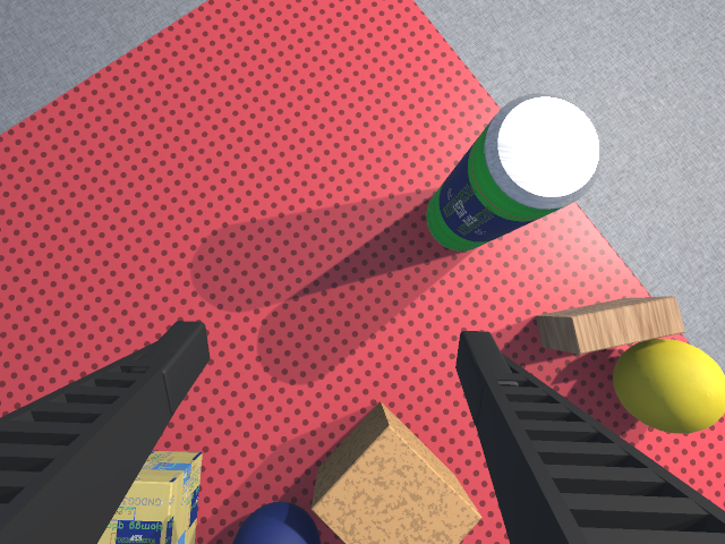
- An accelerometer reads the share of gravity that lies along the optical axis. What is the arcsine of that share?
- 84 degrees
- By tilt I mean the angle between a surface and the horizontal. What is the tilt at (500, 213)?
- 90 degrees
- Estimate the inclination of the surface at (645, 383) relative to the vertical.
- 27 degrees
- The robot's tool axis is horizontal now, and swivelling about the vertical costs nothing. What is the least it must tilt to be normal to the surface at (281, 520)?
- 23 degrees
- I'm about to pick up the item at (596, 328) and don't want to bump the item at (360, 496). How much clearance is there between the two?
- 114 millimeters
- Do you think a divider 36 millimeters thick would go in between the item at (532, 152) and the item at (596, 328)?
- Yes
